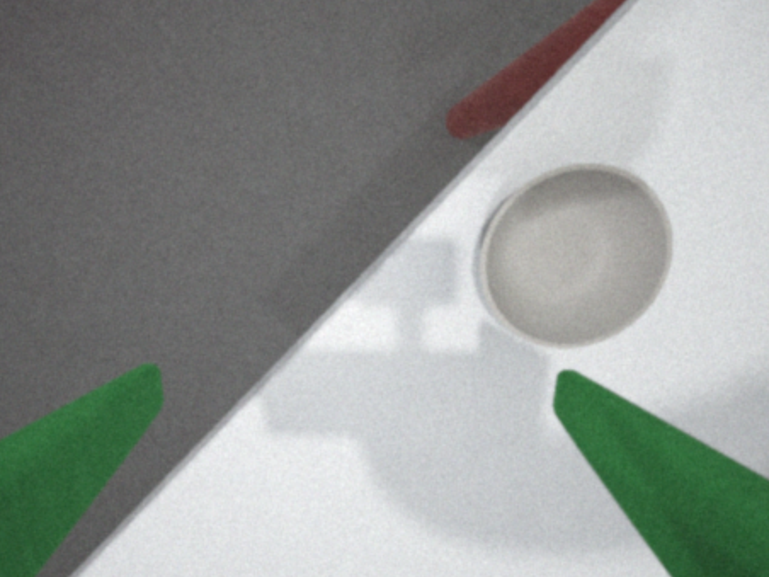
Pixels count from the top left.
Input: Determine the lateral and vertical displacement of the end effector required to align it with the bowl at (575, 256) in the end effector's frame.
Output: right: 12.5cm, then up: 1.0cm
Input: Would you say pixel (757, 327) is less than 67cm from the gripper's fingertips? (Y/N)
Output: Y
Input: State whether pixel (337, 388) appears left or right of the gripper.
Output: left
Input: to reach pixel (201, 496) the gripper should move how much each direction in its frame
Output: left: 11.1cm, then down: 16.4cm, then forward: 12.8cm
